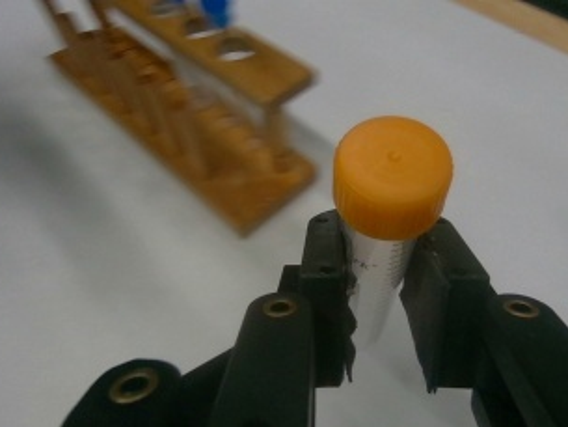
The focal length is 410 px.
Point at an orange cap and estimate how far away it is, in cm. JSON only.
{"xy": [393, 159], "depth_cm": 5.6}
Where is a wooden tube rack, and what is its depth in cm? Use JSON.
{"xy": [228, 153], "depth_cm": 26.7}
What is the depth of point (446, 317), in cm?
7.5
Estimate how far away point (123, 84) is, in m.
0.267
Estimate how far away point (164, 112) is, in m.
0.238
